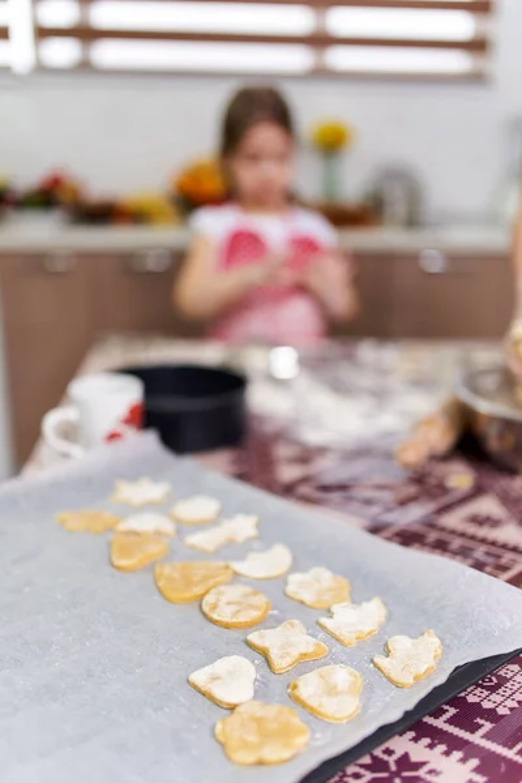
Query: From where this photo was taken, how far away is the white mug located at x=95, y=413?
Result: 120.2 cm.
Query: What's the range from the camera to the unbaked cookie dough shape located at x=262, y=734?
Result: It's roughly 89.3 cm from the lens.
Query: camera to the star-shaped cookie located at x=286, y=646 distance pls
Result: About 95.9 cm from the camera.
